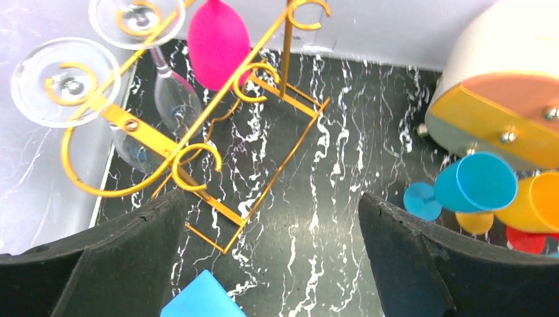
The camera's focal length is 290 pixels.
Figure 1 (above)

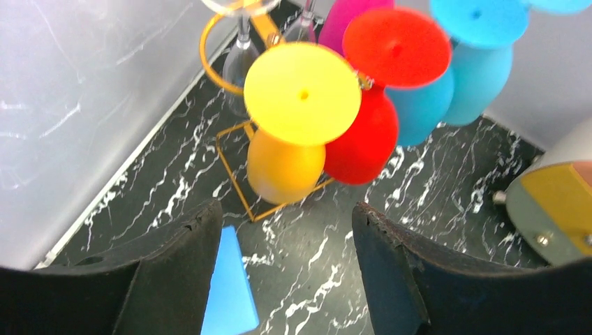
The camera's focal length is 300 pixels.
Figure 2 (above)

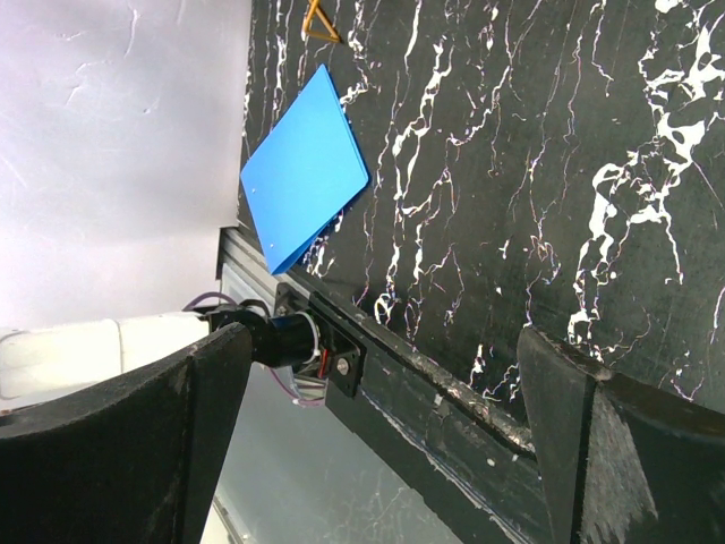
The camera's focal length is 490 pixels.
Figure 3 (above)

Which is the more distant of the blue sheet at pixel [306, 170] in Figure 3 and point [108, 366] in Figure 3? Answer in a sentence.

The blue sheet at pixel [306, 170] in Figure 3 is further.

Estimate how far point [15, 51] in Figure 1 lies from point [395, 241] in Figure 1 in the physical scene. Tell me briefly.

Just about 468 millimetres.

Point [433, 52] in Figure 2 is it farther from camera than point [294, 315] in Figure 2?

no

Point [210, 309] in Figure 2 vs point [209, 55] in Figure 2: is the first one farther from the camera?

no

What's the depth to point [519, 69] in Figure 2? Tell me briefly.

Looks like 516 millimetres.

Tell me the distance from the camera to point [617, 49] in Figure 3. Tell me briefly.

Depth: 303 millimetres.

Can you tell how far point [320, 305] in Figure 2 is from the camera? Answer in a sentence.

It's roughly 482 millimetres from the lens.

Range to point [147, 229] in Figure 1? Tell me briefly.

104 millimetres, roughly.

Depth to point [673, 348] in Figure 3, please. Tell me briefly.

Approximately 291 millimetres.

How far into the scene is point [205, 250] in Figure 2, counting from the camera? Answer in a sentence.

I'd say 120 millimetres.

